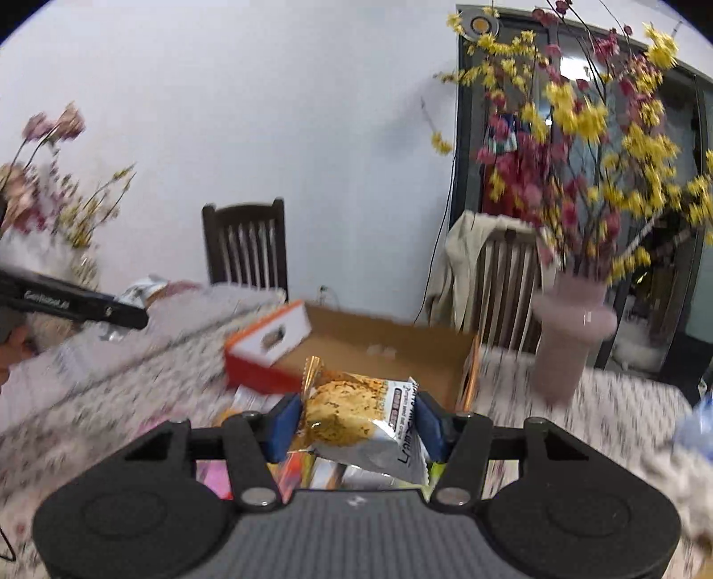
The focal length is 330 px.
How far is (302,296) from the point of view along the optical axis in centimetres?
163.9

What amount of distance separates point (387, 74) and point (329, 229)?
1.039m

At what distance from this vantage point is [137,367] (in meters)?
0.469

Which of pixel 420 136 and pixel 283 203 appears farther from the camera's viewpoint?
pixel 420 136

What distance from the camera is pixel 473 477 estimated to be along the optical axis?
62 mm

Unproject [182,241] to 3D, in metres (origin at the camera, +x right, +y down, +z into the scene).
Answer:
(-0.548, -0.251, 0.911)

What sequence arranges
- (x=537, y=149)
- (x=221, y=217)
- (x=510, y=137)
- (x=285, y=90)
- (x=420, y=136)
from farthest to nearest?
(x=420, y=136) > (x=285, y=90) > (x=221, y=217) > (x=510, y=137) > (x=537, y=149)

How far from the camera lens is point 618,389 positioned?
0.478m

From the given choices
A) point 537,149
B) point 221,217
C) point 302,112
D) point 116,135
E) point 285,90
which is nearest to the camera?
point 537,149

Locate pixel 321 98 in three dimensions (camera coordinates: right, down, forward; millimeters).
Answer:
(-180, -1100, 1360)

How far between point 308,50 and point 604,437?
5.719ft

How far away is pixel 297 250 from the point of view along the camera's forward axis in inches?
59.79

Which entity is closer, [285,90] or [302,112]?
[285,90]

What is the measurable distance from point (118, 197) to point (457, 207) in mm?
1656

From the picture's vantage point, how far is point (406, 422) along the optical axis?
0.121 m

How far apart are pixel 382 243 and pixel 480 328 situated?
2.882 feet

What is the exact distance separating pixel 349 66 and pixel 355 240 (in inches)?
42.77

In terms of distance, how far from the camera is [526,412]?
0.429m

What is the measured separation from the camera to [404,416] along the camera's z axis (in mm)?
122

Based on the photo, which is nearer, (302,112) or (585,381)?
(585,381)

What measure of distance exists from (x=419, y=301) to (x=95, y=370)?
1.743 m

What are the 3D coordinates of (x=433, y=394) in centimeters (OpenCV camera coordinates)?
(11.1, 10.7, 47.1)

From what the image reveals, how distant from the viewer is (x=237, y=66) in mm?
865
